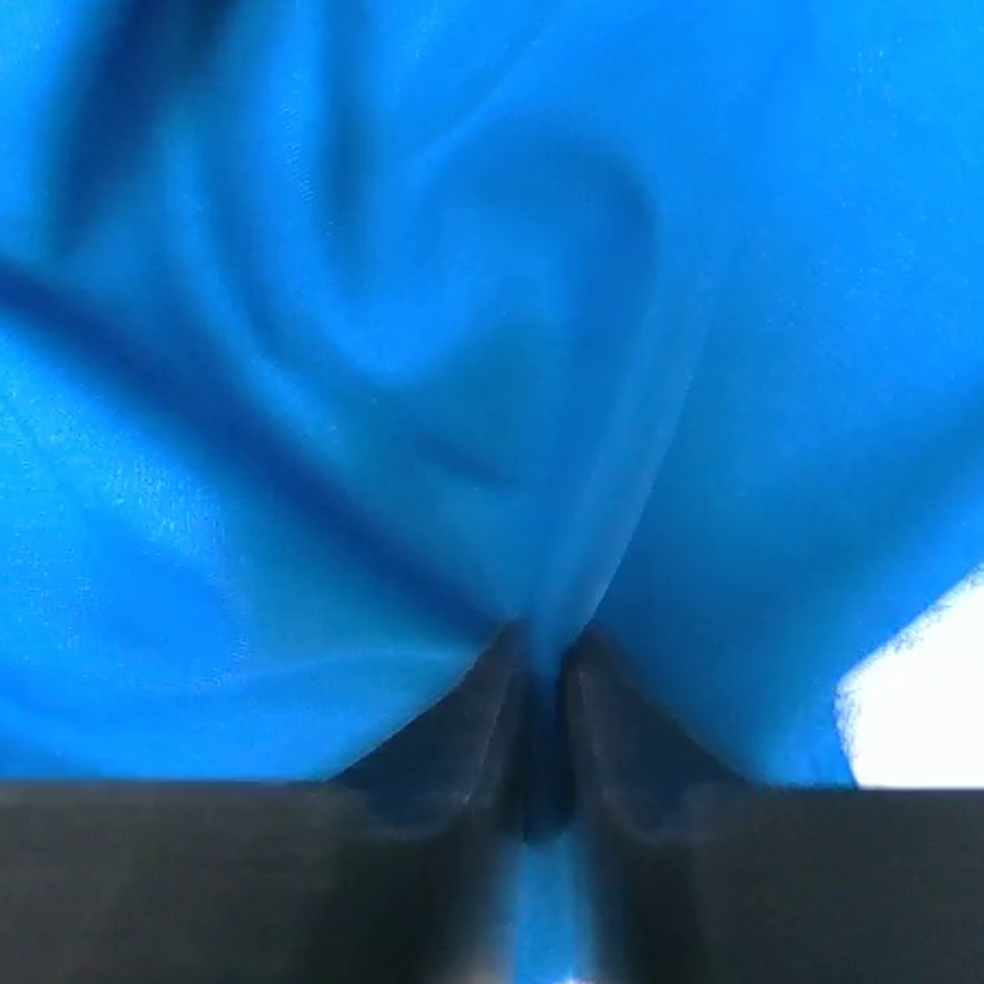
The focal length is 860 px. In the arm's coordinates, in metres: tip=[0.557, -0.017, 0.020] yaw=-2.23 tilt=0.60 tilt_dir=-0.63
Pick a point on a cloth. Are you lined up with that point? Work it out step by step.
Cloth: pixel (314, 340)
Going straight down, the gripper lands at: (545, 639)
Error right in the picture ~ -0.035 m
Error up in the picture ~ 0.051 m
Picture right, in the arm's axes = (cos(yaw), sin(yaw)) = (cos(-2.23), sin(-2.23)) = (-0.612, -0.790)
Picture up, in the arm's axes = (-sin(yaw), cos(yaw)) = (0.790, -0.612)
Move = error right * picture right + error up * picture up = -0.035 * (-0.612, -0.790) + 0.051 * (0.790, -0.612) = (0.062, -0.004) m
Goal = tip + move = (0.557, -0.017) + (0.062, -0.004) = (0.619, -0.021) m
Length of the move = sqrt(0.062**2 + (-0.004)**2) = 0.062 m
Lined up (within 0.02 m)? 0.062 >= 0.02, so no
